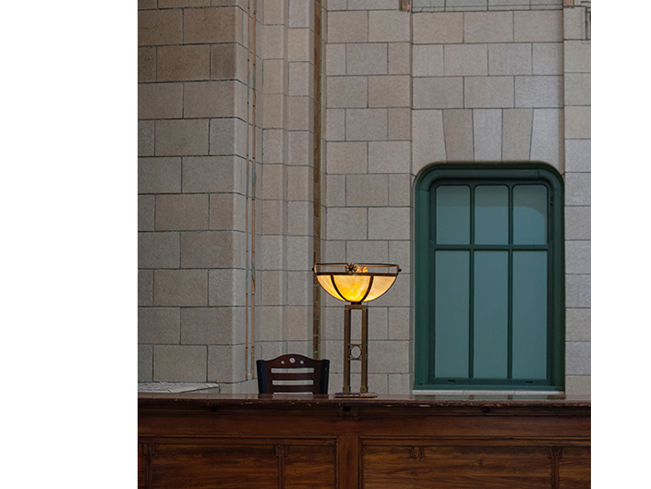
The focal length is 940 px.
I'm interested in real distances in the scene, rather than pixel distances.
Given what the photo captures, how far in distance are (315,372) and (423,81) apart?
101 inches

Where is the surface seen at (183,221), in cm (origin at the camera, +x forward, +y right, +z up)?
(580, -87, 14)

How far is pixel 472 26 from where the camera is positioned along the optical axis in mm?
6658

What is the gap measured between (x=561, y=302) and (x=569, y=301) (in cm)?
18

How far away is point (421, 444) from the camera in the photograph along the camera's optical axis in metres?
3.96

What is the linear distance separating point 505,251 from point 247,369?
83.6 inches

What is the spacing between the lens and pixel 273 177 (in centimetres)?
630

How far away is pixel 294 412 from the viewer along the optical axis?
405 centimetres

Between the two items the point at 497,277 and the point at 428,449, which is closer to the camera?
the point at 428,449

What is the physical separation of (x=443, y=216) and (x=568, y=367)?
1.41m

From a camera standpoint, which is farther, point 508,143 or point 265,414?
point 508,143

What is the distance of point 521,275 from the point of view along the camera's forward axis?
6.78 metres

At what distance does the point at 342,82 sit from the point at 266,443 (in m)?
3.38

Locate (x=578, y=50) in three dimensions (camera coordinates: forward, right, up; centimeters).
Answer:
(644, 175, 135)

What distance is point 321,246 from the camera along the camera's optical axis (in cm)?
670

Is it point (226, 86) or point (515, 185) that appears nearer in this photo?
point (226, 86)

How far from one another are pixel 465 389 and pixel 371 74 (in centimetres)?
239

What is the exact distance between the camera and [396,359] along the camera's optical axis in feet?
21.8

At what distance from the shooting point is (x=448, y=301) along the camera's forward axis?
22.6ft

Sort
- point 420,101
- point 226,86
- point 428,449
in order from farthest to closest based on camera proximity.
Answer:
1. point 420,101
2. point 226,86
3. point 428,449

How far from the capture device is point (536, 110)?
658cm

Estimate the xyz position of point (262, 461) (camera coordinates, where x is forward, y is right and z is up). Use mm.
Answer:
(4058, -272, -942)

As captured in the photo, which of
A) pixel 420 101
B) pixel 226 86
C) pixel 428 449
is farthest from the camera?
pixel 420 101
